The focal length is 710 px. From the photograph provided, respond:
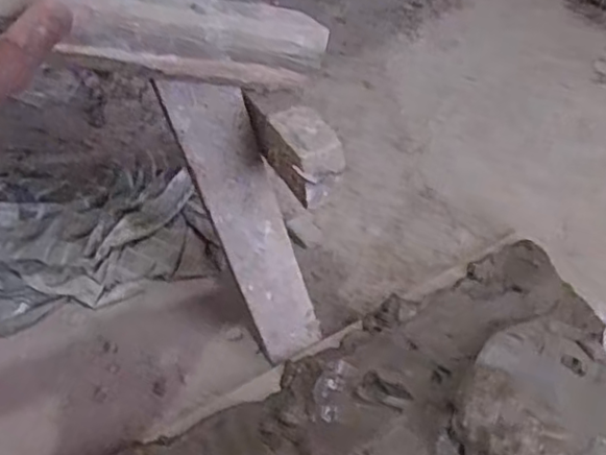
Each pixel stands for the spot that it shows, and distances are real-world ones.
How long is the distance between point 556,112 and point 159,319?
1.804 ft

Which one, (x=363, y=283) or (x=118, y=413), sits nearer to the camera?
(x=118, y=413)

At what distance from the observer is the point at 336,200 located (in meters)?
0.80

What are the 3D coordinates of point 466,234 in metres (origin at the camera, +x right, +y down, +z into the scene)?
(0.180, 0.007, 0.777)

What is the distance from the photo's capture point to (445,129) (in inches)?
34.47

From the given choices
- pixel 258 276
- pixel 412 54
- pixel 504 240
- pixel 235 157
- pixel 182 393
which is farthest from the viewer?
pixel 412 54

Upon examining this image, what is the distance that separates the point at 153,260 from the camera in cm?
74.1

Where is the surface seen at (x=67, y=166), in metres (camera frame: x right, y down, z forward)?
(-0.246, -0.064, 0.753)

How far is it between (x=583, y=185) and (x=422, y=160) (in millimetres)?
188

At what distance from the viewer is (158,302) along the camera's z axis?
735 millimetres

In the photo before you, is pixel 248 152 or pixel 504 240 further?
pixel 504 240

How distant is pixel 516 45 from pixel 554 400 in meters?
0.54

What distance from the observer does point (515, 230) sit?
77.4 centimetres

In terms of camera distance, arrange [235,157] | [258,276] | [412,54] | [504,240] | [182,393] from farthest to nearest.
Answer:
1. [412,54]
2. [504,240]
3. [182,393]
4. [258,276]
5. [235,157]

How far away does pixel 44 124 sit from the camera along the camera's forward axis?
919 millimetres

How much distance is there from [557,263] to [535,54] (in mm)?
351

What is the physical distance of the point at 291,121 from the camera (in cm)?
49.9

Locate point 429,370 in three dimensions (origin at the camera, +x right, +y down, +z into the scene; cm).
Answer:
(11.5, 13.1, 64.6)

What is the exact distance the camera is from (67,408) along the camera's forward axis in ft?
2.22

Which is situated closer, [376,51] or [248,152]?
[248,152]

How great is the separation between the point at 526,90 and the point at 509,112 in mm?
50

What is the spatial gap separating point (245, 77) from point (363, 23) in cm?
58.4

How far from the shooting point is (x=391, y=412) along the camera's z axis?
0.62 meters
